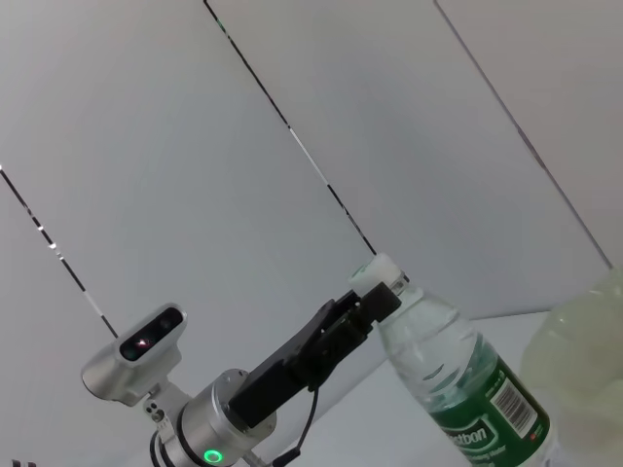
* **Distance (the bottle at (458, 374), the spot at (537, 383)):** 14.3 cm.
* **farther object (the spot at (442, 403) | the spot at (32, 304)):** The spot at (32, 304).
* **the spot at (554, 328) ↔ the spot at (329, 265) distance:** 46.9 cm.
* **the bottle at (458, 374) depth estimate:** 38.5 cm.
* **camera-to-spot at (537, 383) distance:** 49.0 cm.
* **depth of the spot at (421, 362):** 39.1 cm.
